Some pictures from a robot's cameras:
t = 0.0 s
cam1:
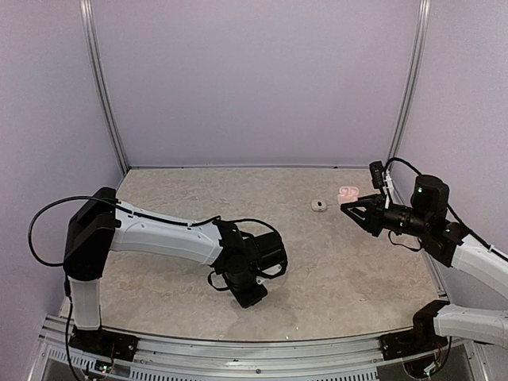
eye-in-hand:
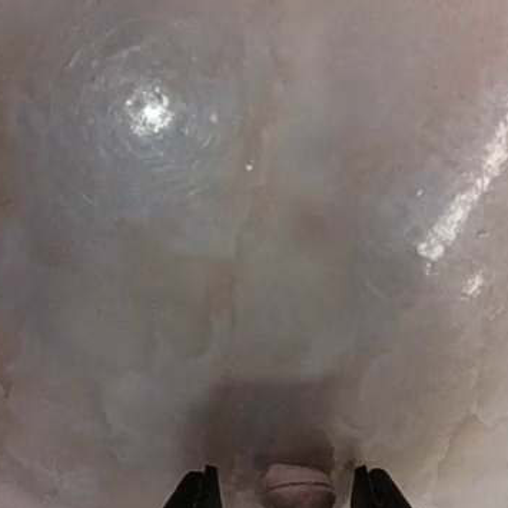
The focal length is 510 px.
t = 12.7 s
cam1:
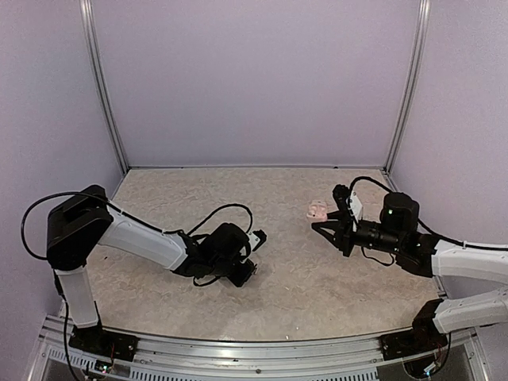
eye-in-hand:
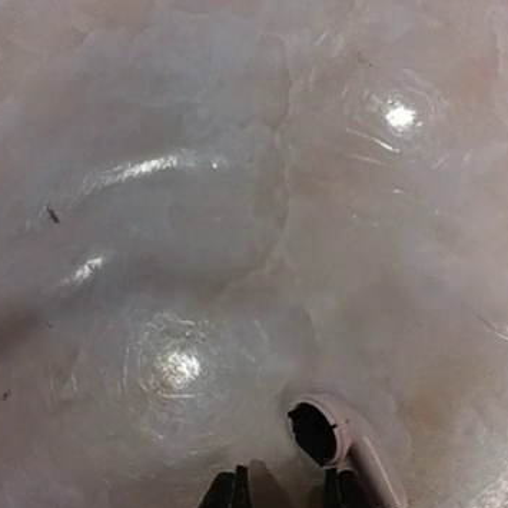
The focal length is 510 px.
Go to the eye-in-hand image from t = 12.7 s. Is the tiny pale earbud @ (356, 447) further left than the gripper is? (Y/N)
N.
